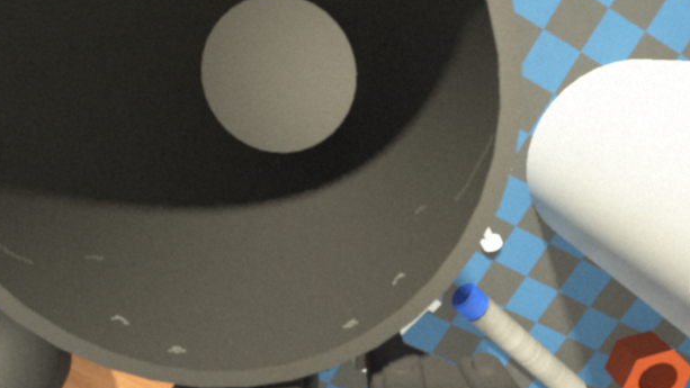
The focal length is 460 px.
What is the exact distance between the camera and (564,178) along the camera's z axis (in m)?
0.144

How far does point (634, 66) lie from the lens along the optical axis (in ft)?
0.481

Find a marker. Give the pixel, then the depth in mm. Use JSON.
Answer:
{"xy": [517, 341], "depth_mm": 180}

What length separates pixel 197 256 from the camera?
0.313ft

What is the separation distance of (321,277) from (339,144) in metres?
0.065

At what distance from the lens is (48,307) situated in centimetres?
6.8

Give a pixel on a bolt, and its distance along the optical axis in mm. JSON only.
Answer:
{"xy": [491, 241], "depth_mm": 174}

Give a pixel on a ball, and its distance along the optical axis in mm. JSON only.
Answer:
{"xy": [23, 360], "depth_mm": 146}

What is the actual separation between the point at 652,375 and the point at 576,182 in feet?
0.397

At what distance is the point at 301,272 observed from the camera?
0.300 ft

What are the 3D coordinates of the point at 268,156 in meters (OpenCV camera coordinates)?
(-0.026, -0.013, 0.155)

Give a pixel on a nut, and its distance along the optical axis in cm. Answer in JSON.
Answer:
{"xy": [643, 355], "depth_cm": 18.4}

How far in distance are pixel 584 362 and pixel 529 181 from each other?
9.1 centimetres

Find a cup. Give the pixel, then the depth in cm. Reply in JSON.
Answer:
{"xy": [242, 170], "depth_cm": 14.0}

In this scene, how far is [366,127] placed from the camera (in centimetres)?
12.9

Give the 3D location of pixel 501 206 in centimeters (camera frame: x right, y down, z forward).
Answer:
(6.0, 0.5, 17.5)

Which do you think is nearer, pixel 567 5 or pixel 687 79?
pixel 687 79

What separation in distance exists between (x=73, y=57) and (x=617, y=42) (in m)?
0.165

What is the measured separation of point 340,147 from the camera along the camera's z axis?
0.463 ft

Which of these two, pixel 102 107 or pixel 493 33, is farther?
pixel 102 107

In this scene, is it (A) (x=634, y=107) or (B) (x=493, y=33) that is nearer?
(B) (x=493, y=33)

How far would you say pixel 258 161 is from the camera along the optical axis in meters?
0.150
